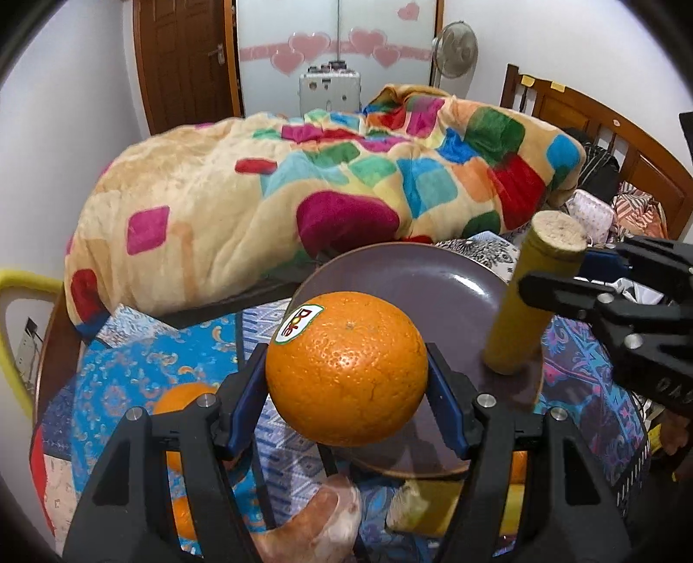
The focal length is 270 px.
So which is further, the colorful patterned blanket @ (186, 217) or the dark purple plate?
the colorful patterned blanket
